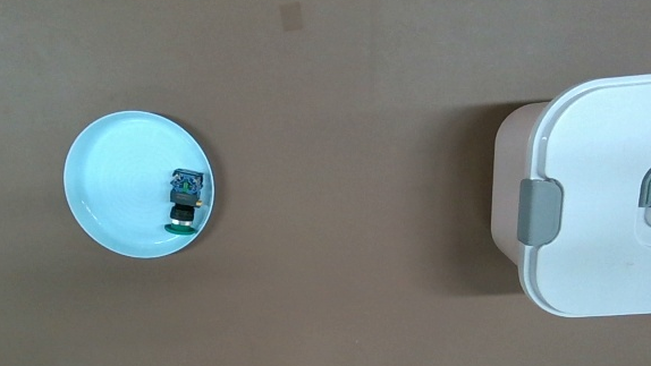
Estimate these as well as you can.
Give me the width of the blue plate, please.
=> 18.2 centimetres
